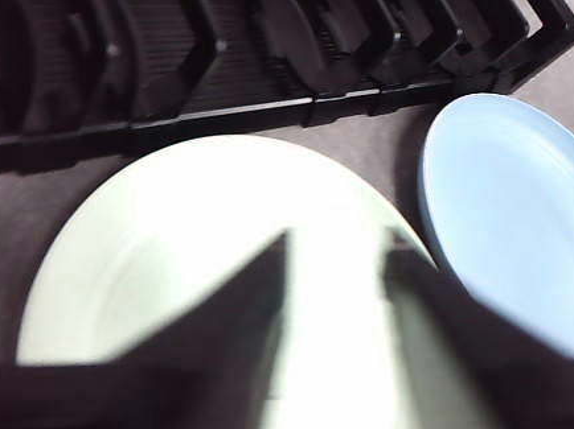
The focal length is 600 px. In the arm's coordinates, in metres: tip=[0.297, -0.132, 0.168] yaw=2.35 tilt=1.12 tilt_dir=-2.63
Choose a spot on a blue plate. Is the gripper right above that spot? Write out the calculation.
Blue plate: pixel (528, 218)
Spot straight below the gripper: (150, 420)
Gap right in the image: about 0.235 m
Gap up in the image: about 0.157 m
Image right, in the arm's axes = (cos(yaw), sin(yaw)) = (cos(2.35), sin(2.35)) = (-0.703, 0.711)
Image up, in the arm's axes = (-sin(yaw), cos(yaw)) = (-0.711, -0.703)
Move = gap right * image right + gap up * image up = 0.235 * (-0.703, 0.711) + 0.157 * (-0.711, -0.703) = (-0.277, 0.057) m
Target = tip + move = (0.297, -0.132) + (-0.277, 0.057) = (0.020, -0.075) m
Distance to move = sqrt((-0.277)^2 + 0.057^2) = 0.283 m
Lined up (within 0.02 m)? 0.283 >= 0.02, so no
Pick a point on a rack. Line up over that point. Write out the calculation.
Rack: pixel (16, 65)
Spot straight below the gripper: (150, 420)
Gap right in the image: about -0.093 m
Gap up in the image: about 0.129 m
Image right, in the arm's axes = (cos(yaw), sin(yaw)) = (cos(2.35), sin(2.35)) = (-0.703, 0.711)
Image up, in the arm's axes = (-sin(yaw), cos(yaw)) = (-0.711, -0.703)
Move = gap right * image right + gap up * image up = -0.093 * (-0.703, 0.711) + 0.129 * (-0.711, -0.703) = (-0.026, -0.157) m
Target = tip + move = (0.297, -0.132) + (-0.026, -0.157) = (0.271, -0.289) m
Distance to move = sqrt((-0.026)^2 + (-0.157)^2) = 0.159 m
Lined up to begin with (within 0.02 m)? 0.159 >= 0.02, so no
